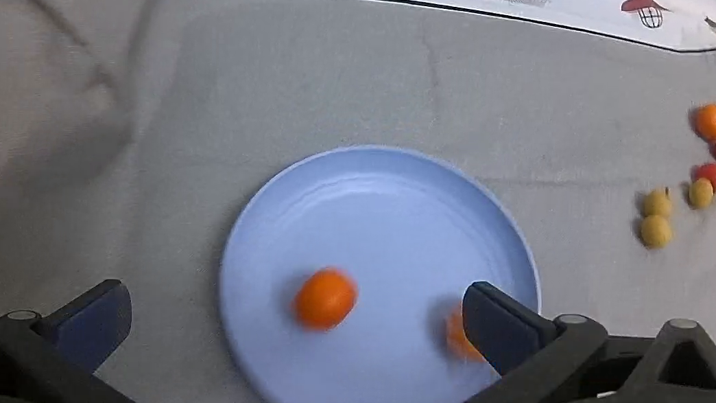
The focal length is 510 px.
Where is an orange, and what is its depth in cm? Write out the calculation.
Position in the image: (324, 303)
Edges: (304, 325), (345, 274)
Span in the image = √((345 - 304)² + (325 - 274)²) = 65 px
True span ≈ 3.7 cm
Depth = focal length · true span / span in the image = 510 · 3.7 / 65 = 29.0 cm
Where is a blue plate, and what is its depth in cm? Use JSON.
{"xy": [404, 222], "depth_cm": 33.2}
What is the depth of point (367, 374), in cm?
27.5
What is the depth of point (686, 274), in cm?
32.1
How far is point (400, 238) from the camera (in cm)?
32.6
